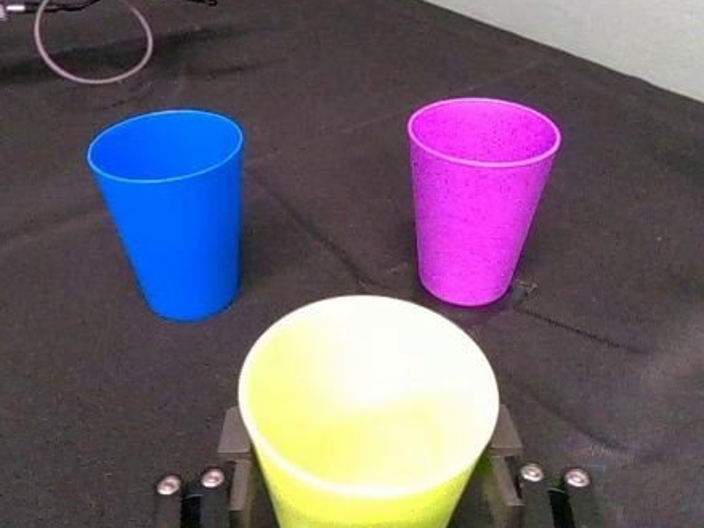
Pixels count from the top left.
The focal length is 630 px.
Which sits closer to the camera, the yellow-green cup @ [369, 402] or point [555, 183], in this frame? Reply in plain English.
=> The yellow-green cup @ [369, 402], by the look of it.
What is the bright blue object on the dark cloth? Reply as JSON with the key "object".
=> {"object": "cup"}
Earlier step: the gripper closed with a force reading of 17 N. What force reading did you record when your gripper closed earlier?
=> 17 N
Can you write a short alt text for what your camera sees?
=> Three brightly coloured cups over a dark cloth, with the nearest one between a robot gripper's fingers.
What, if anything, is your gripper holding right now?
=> My gripper is holding a yellow-green cup.
